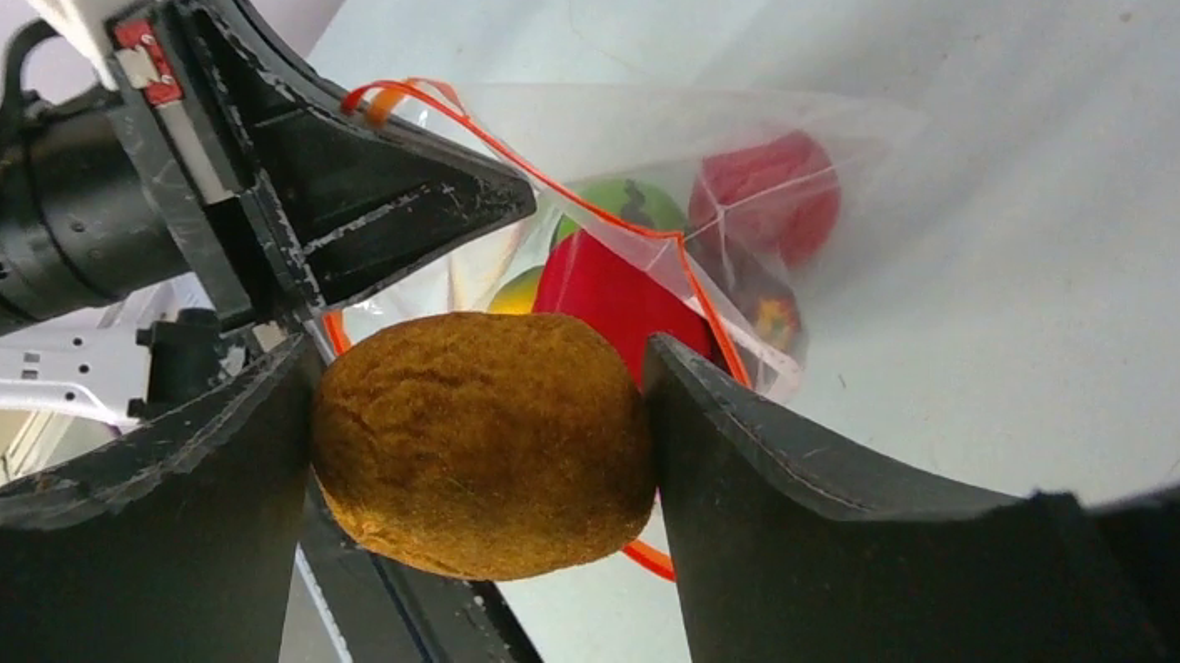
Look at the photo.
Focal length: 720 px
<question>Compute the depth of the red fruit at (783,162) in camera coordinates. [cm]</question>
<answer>39.2</answer>
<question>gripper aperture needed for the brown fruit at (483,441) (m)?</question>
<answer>0.060</answer>
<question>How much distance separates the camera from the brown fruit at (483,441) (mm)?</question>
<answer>117</answer>
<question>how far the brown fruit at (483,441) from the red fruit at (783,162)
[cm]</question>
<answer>33.0</answer>
